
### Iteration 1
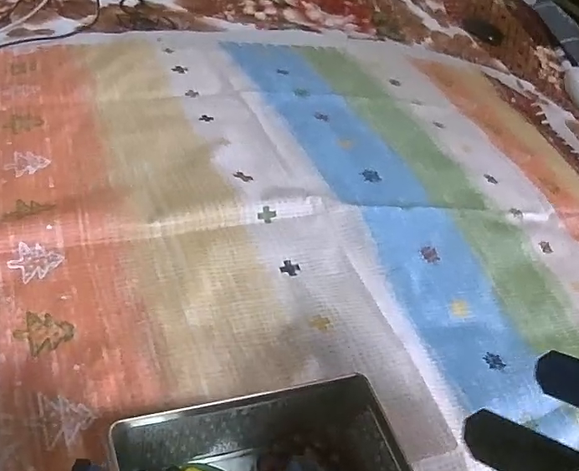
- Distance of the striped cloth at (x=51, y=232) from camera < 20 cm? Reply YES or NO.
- NO
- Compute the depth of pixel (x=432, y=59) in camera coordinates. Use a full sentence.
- Pixel (x=432, y=59) sits 89.9 cm from the camera.
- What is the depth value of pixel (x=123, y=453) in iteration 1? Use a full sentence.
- The distance between the lens and pixel (x=123, y=453) in iteration 1 is 22.4 cm.

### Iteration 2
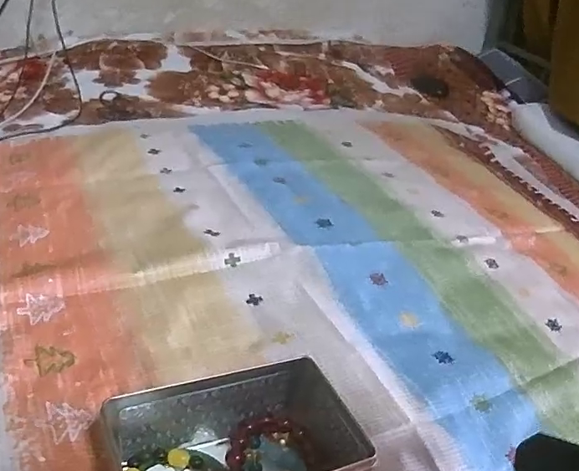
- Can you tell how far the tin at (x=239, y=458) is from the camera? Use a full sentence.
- Seen from the camera, the tin at (x=239, y=458) lies at a depth of 30.7 cm.
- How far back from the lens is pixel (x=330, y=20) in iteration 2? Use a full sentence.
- The camera depth at pixel (x=330, y=20) in iteration 2 is 124.3 cm.
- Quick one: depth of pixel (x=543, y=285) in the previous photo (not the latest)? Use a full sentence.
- Pixel (x=543, y=285) in the previous photo (not the latest) has a depth from the camera of 49.2 cm.
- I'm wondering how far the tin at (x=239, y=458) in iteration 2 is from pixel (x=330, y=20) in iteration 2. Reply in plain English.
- Straight-line distance, pixel (x=330, y=20) in iteration 2 to the tin at (x=239, y=458) in iteration 2: 117.6 cm.
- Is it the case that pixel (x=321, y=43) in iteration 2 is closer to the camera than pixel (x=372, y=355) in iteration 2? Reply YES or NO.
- NO
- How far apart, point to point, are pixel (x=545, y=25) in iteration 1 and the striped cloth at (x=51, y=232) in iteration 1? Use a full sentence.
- A straight line from pixel (x=545, y=25) in iteration 1 to the striped cloth at (x=51, y=232) in iteration 1 would be 128.3 cm long.
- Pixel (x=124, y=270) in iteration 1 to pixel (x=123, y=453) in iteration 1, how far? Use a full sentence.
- distance from pixel (x=124, y=270) in iteration 1 to pixel (x=123, y=453) in iteration 1 is roughly 16.5 cm
